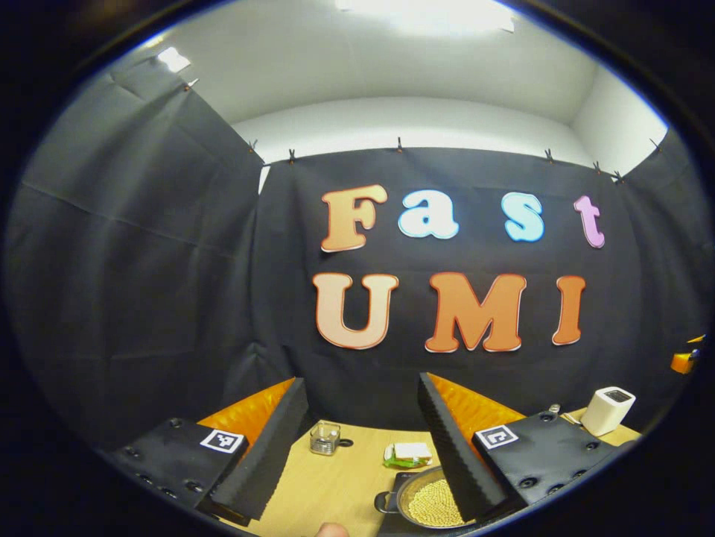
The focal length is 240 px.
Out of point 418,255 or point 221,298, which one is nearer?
point 221,298

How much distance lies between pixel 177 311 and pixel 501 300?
110.6cm

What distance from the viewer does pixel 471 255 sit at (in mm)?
852

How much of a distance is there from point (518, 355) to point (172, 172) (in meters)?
1.43

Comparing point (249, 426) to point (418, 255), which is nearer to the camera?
point (249, 426)

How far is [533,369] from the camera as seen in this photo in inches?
26.47

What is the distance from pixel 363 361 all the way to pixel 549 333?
0.77 m

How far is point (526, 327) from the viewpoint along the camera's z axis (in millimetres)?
724

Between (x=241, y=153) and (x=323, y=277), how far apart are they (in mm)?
811

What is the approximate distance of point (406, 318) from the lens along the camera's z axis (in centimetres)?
86.1

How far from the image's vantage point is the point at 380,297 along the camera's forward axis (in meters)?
0.91

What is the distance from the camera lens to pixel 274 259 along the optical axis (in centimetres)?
104.7

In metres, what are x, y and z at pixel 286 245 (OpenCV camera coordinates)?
(-0.334, -0.126, 1.080)

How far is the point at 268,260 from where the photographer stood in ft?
3.41

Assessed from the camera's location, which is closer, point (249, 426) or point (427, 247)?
point (249, 426)

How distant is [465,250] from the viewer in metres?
0.86

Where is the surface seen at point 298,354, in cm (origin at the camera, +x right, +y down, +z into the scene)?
(-25.6, 42.4, 95.1)
